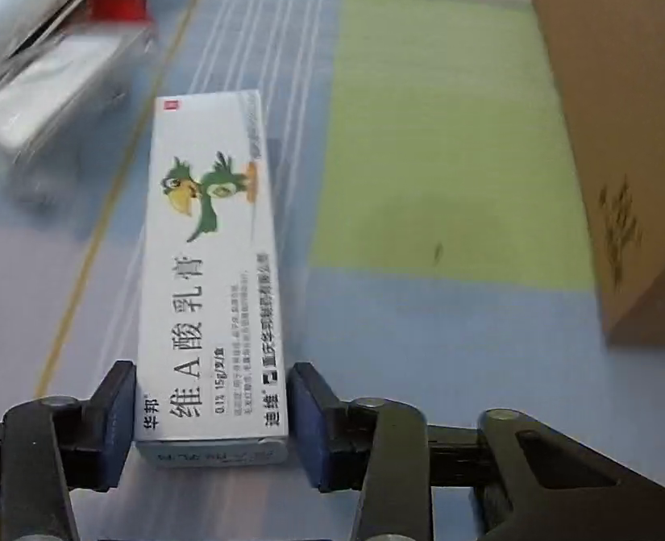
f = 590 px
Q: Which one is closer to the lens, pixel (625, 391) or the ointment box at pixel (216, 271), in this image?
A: ointment box at pixel (216, 271)
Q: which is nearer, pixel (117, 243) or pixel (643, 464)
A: pixel (643, 464)
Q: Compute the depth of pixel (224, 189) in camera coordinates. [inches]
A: 6.4
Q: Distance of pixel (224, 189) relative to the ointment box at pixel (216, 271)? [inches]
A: 1.0
